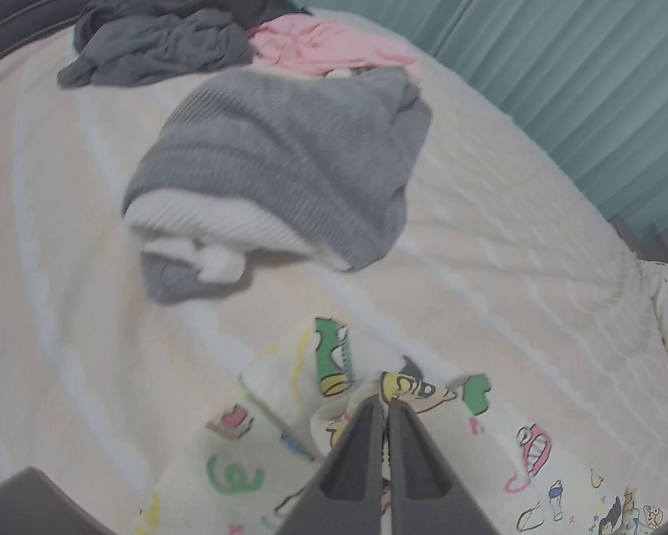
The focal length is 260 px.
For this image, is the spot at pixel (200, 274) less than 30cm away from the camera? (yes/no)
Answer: yes
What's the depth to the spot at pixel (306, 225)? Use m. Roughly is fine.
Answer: 0.14m
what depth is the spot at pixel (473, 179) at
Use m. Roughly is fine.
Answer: 0.32m
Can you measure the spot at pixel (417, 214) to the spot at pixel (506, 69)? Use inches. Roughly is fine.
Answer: 49in
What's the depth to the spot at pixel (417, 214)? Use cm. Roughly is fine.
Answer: 23cm
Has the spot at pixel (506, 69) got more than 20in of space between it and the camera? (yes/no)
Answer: yes
